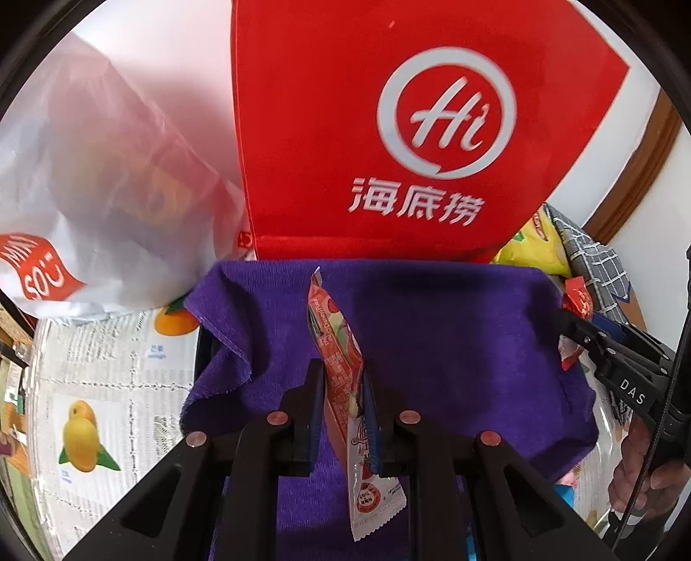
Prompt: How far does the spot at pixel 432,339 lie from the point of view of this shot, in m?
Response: The depth is 0.210 m.

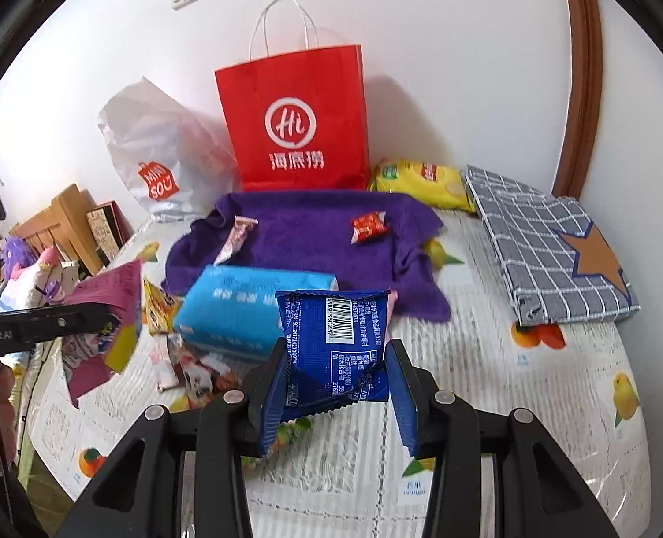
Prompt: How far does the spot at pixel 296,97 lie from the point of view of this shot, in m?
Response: The depth is 0.342 m.

